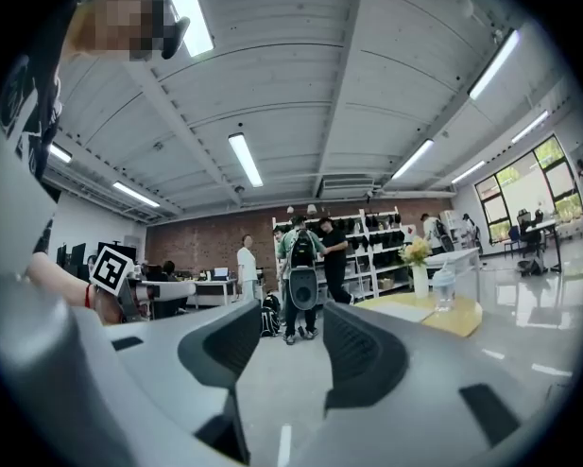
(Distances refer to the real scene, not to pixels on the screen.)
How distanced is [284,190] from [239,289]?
2.87m

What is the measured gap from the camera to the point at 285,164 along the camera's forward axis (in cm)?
264.6

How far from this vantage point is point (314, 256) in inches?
66.01

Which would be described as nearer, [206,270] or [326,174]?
[326,174]

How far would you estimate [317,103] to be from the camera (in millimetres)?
1440

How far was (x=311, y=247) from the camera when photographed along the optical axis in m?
1.65

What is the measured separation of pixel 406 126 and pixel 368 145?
78.7cm

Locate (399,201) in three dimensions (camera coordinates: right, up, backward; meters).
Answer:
(3.384, 0.986, -3.782)

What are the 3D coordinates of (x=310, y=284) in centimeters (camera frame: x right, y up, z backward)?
(21.5, -57.6, -156.2)

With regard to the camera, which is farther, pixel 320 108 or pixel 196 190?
pixel 196 190

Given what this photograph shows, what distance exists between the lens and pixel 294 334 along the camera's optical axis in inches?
62.16

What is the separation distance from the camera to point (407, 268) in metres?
2.80

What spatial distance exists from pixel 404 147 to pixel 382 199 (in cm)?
181.2

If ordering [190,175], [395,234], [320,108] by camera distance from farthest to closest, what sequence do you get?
[395,234]
[190,175]
[320,108]

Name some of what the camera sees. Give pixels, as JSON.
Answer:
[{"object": "table", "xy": [437, 317]}]

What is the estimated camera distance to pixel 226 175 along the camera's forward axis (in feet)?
8.90

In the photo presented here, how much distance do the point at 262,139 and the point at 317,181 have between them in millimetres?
1573

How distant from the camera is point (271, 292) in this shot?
9.546 feet
